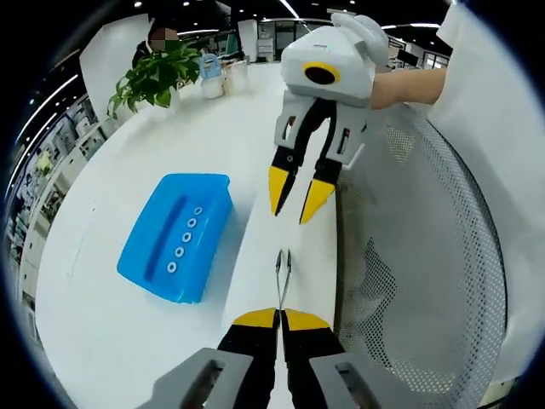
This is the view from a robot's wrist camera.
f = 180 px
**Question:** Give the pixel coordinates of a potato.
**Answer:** This image doesn't seem to have a potato in it.

**Question:** what depth is the container at <140, 247> at
No need to be exact. Tell me briefly.
**Answer:** The camera is 7 in from the container at <140, 247>.

